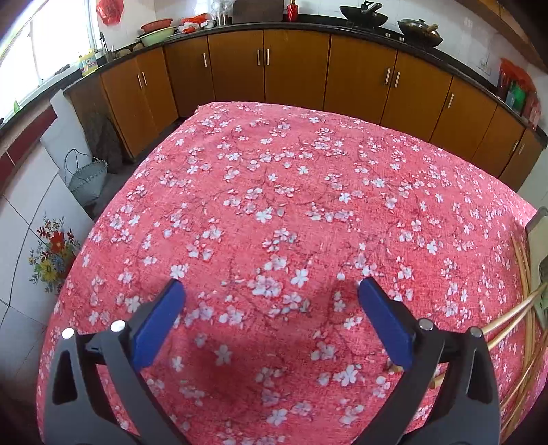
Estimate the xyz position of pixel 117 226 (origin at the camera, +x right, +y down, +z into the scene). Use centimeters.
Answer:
(-12.2, 0.3, 13.3)

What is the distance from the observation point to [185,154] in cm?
18.3

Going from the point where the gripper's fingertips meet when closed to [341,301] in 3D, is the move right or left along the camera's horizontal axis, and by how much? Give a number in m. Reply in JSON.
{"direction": "right", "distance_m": 0.039}

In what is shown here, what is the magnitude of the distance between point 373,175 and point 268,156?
0.096 m

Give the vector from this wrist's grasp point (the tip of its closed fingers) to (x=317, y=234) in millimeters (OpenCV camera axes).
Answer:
(29, -28, 2)

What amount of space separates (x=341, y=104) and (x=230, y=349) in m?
1.364

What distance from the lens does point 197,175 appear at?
0.167 m

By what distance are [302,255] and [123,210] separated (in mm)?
146

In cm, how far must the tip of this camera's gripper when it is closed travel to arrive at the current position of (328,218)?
5.4

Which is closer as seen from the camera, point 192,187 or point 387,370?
point 387,370

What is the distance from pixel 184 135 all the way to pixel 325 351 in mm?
233

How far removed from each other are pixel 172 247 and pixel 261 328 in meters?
0.076

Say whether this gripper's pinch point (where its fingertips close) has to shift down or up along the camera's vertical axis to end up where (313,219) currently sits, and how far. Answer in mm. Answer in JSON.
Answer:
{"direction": "up", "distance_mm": 37}

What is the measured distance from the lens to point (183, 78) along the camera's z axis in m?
1.184

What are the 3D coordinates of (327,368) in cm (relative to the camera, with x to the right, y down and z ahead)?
(2.8, 7.5, 8.7)

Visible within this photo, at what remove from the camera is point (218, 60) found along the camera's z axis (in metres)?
1.034

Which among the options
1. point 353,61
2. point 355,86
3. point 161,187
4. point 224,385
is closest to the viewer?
point 224,385

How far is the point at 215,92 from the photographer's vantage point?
4.105ft

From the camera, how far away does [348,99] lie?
1.061 m

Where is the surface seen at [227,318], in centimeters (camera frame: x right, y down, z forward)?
(-2.4, 5.0, 10.2)

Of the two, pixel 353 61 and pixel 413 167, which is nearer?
pixel 413 167

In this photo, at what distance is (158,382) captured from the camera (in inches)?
3.01

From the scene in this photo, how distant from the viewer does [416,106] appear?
0.910 metres

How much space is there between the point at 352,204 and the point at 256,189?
0.236 feet

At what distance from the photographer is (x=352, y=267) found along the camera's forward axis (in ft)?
0.392

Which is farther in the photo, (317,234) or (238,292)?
(317,234)

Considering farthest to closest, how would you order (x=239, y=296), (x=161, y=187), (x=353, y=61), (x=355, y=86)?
(x=355, y=86) → (x=353, y=61) → (x=161, y=187) → (x=239, y=296)
